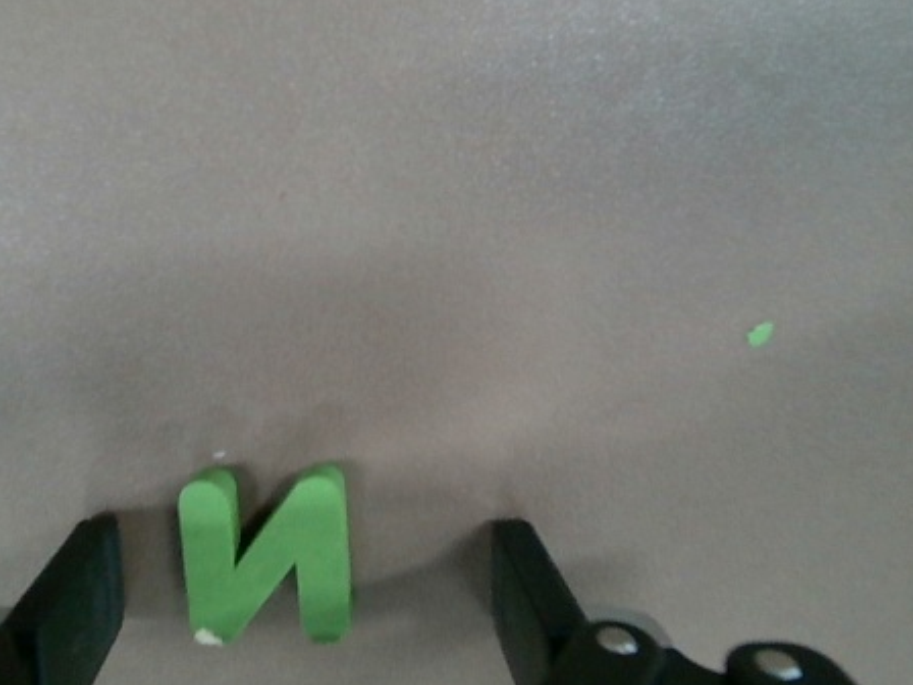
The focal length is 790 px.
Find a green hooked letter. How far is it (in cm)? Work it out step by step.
Pixel: (304, 537)
Edges: (185, 558), (350, 552)
Size in the image = √((350 - 185)² + (558 - 552)²) = 165 px
True size ≈ 3.0 cm
Distance from the camera = focal length × true size / size in the image = 790 × 3.0 / 165 = 14.4 cm
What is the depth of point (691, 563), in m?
0.148
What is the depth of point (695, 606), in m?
0.149
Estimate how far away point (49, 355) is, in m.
0.150
